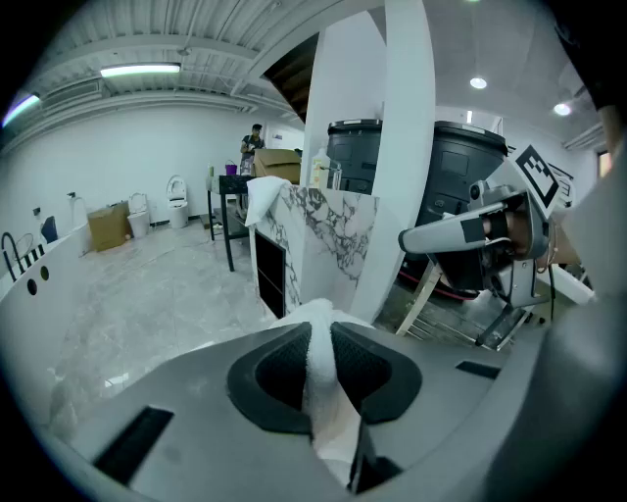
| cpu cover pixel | can't see any cpu cover |
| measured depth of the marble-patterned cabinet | 46.6cm |
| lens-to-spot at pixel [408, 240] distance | 13.1cm |
